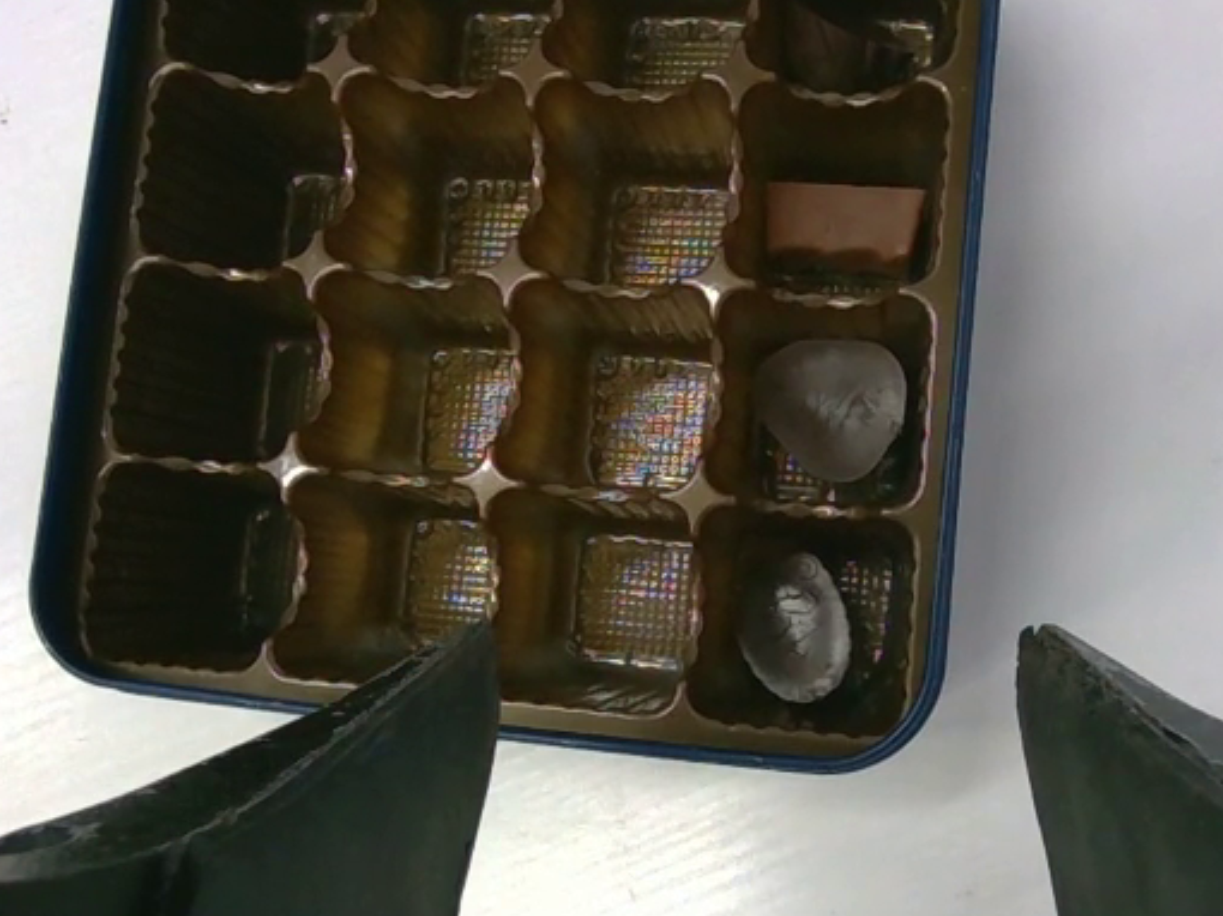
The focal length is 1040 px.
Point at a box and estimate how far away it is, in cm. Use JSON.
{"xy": [965, 310], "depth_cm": 19.0}
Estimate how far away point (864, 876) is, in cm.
23.9
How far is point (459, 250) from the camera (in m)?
0.258
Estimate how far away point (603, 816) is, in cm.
24.8
